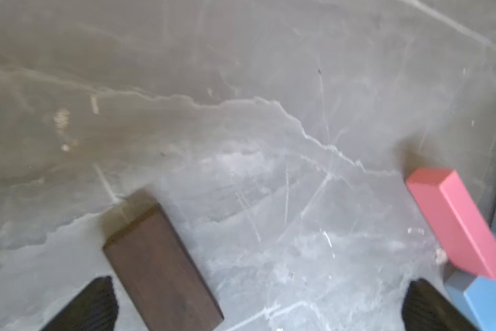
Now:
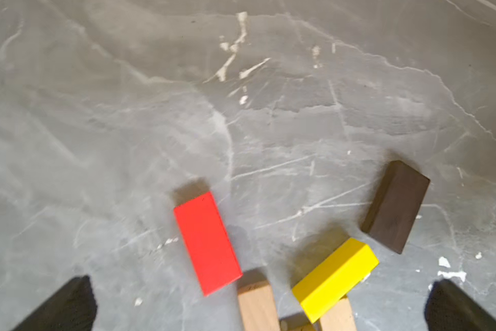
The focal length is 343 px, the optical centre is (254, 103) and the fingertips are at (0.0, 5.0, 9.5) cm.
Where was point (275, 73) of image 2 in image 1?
out of view
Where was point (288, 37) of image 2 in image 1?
[0, 107]
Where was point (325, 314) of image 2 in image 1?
out of view
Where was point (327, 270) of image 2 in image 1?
out of view
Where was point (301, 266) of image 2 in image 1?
out of view
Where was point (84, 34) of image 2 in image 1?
out of view
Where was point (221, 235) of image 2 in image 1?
out of view
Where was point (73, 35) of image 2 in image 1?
out of view
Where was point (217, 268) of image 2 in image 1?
out of view
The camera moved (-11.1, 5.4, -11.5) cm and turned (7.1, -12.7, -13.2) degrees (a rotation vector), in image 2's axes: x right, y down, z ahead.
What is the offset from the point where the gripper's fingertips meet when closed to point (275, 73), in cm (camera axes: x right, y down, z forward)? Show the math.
Same point in image 1: out of view, so can't triangulate
Depth by eye ~ 28.9 cm
Right of the camera ~ 1.8 cm
Down from the camera ~ -2.3 cm
Offset = (right, down, depth) - fingertips = (1.8, -2.3, 28.9) - (0.0, 5.0, 9.5) = (1.8, -7.3, 19.4) cm
Between the fingers? no
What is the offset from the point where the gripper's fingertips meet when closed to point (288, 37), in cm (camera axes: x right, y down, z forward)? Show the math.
Same point in image 1: (0, 107)
Lens distortion: small
Without the rotation = (0, 107) rotated by (-7.1, 12.7, 13.2) degrees = (103, 103)
Parallax in x = 103 - 288 = -185 px
Pixels from centre = 103 - 254 = -151 px
Depth = (focal length * move right - pixels from centre * move ahead) / parallax = (343 * (-11.1) - (-151) * (-11.5)) / (-185) = (-3807.3 - 1736.5) / (-185) = -5543.8 / (-185) = 30.0 cm
Right of the camera ~ 3.0 cm
Down from the camera ~ -5.4 cm
Offset = (right, down, depth) - fingertips = (3.0, -5.4, 30.0) - (0.0, 5.0, 9.5) = (3.0, -10.4, 20.5) cm
Between the fingers? no
